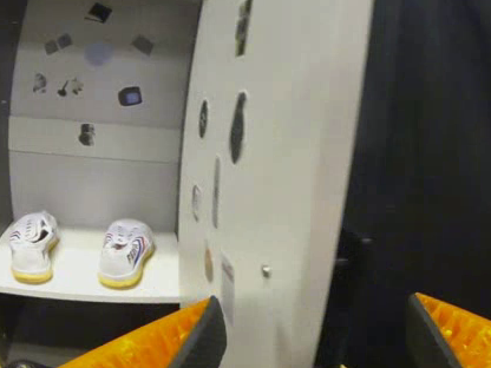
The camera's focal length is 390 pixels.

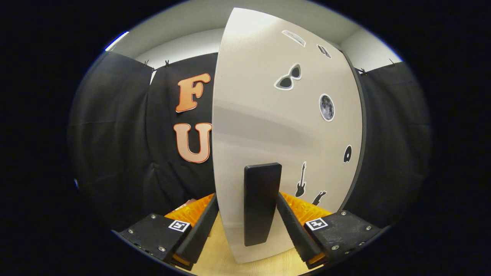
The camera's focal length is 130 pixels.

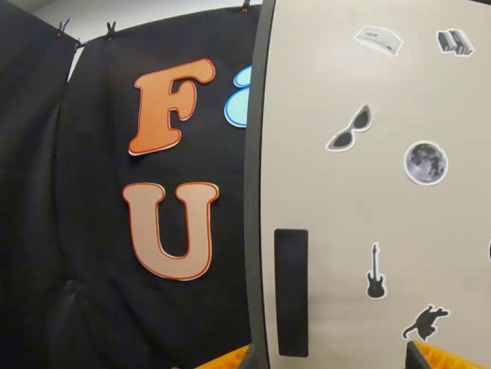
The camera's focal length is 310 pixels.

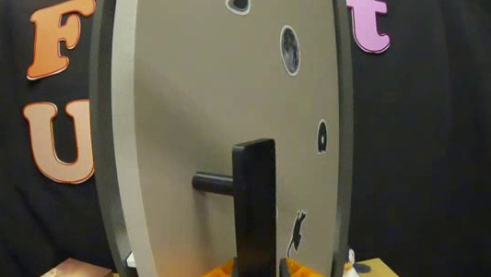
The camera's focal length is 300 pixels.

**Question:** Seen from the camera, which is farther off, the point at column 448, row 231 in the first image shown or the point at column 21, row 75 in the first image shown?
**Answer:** point at column 448, row 231 in the first image shown

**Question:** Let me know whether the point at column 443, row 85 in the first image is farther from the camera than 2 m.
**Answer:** no

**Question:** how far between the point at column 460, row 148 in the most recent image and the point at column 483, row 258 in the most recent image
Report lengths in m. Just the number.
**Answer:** 0.499

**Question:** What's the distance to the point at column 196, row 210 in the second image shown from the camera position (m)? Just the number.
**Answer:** 0.099

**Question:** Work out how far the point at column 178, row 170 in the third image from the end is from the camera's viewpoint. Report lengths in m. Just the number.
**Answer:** 0.754

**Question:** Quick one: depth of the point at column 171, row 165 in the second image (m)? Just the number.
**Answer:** 0.763

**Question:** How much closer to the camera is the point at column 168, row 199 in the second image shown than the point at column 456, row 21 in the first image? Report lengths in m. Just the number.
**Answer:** 0.120

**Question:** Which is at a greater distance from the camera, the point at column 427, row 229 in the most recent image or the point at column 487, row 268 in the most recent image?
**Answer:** point at column 427, row 229 in the most recent image

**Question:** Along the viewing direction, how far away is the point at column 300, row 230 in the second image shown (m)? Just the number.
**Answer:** 0.064

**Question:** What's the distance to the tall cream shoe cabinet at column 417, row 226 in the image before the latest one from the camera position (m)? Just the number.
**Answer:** 0.234

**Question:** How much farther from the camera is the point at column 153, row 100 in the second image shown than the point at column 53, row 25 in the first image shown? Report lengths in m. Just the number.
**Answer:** 0.121

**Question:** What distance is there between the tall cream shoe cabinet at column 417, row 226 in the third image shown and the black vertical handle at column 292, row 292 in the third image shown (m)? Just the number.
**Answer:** 0.130

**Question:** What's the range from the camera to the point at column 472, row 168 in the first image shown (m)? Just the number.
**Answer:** 0.867

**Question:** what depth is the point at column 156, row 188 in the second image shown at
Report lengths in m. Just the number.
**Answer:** 0.733

